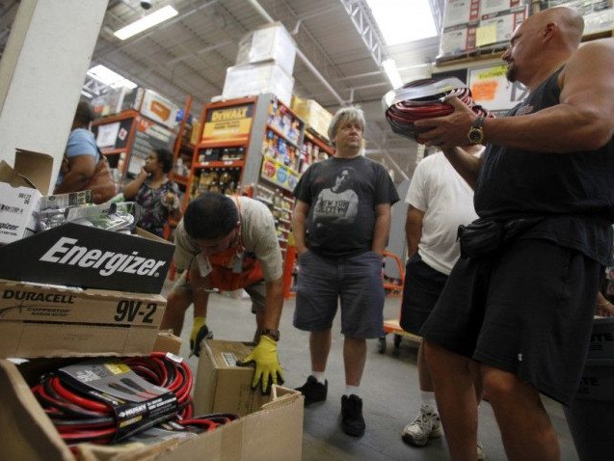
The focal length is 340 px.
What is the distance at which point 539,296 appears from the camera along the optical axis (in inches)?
28.9

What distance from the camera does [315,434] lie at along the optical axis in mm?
1329

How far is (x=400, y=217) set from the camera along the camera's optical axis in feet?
11.6

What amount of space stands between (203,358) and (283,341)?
4.63ft

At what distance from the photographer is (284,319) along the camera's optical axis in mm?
3537

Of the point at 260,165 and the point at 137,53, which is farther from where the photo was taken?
the point at 137,53

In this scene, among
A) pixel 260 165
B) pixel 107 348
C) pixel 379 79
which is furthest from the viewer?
pixel 379 79

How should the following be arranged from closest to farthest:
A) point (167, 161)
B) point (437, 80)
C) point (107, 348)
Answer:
point (107, 348) < point (437, 80) < point (167, 161)

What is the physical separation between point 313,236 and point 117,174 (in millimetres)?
4435

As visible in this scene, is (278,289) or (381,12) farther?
(381,12)

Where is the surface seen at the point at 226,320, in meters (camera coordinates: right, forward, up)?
(-0.70, 2.96, -0.79)

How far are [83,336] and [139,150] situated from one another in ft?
16.4

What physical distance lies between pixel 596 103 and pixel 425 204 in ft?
3.29

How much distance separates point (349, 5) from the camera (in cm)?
617

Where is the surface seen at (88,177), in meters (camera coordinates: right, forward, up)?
(-1.27, 1.95, 0.31)

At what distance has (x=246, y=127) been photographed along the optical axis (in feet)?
15.4

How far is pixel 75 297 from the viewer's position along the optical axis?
727 millimetres

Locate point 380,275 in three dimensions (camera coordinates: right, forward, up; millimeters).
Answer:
(341, 1598, -209)

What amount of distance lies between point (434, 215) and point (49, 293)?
1444 millimetres

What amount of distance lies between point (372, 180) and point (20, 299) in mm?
1461

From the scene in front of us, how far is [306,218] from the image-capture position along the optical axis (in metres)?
1.91

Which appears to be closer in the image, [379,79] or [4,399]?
[4,399]

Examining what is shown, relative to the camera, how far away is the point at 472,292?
90 cm
